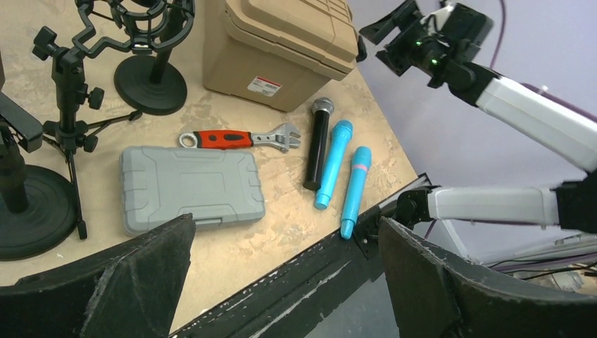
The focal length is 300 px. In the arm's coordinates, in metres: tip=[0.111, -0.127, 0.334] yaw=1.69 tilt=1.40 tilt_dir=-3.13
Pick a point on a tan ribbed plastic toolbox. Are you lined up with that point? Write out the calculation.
Tan ribbed plastic toolbox: at (280, 45)
Spot straight below the gripper: (152, 298)
Offset right in the picture: about 0.067 m
Offset up in the picture: about 0.346 m
Picture right, in the arm's axes = (cos(yaw), sin(yaw)) = (cos(1.69), sin(1.69)) = (-0.119, 0.993)
Picture up, in the arm's axes = (-sin(yaw), cos(yaw)) = (-0.993, -0.119)
Move = offset right * picture right + offset up * picture up = 0.067 * (-0.119, 0.993) + 0.346 * (-0.993, -0.119) = (-0.352, 0.025) m
Goal = tip + move = (0.111, -0.127) + (-0.352, 0.025) = (-0.241, -0.102) m
Distance to move = sqrt((-0.352)^2 + 0.025^2) = 0.353 m
Lined up (within 0.02 m)? 0.353 >= 0.02, so no
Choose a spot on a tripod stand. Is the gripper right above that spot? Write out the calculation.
Tripod stand: at (67, 129)
Spot straight below the gripper: (152, 298)
Offset right in the picture: about -0.142 m
Offset up in the picture: about 0.153 m
Picture right, in the arm's axes = (cos(yaw), sin(yaw)) = (cos(1.69), sin(1.69)) = (-0.119, 0.993)
Picture up, in the arm's axes = (-sin(yaw), cos(yaw)) = (-0.993, -0.119)
Move = offset right * picture right + offset up * picture up = -0.142 * (-0.119, 0.993) + 0.153 * (-0.993, -0.119) = (-0.135, -0.159) m
Goal = tip + move = (0.111, -0.127) + (-0.135, -0.159) = (-0.024, -0.286) m
Distance to move = sqrt((-0.135)^2 + (-0.159)^2) = 0.209 m
Lined up (within 0.02 m)? 0.209 >= 0.02, so no
